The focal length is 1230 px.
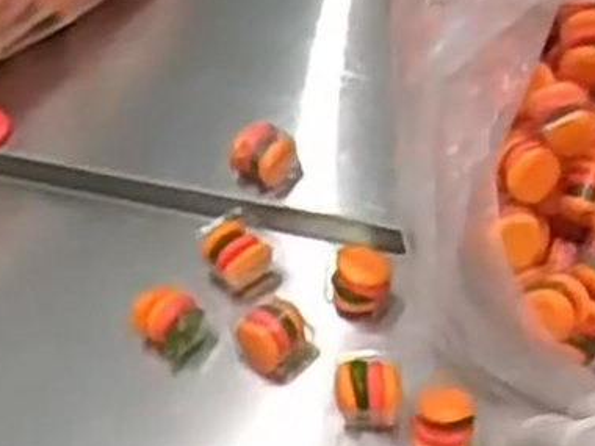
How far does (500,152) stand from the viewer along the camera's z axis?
1.938 ft

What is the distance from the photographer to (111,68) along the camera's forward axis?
0.835 meters

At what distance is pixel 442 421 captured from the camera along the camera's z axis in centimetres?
58.6

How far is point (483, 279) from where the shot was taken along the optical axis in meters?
0.587

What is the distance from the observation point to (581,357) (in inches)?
23.55

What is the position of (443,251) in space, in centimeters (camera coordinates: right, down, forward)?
(7.1, 1.4, 59.7)

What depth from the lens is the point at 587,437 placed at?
1.678 ft

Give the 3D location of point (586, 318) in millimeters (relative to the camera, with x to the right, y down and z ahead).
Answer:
(142, 47, 595)

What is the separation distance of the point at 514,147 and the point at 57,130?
1.099 ft

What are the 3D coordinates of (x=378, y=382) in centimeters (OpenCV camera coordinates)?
(4.0, 7.9, 60.5)

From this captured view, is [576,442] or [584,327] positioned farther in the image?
[584,327]

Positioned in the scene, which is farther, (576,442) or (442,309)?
(442,309)

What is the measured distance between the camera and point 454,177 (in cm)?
59.3

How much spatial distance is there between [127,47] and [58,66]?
4.9 cm

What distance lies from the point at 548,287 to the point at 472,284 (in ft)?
0.124

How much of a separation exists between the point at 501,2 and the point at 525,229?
0.112 metres

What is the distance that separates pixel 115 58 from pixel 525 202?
1.118 ft

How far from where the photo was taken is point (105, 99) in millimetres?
838

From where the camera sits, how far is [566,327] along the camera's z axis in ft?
1.876

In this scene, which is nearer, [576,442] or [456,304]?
[576,442]

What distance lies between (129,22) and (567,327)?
1.296ft
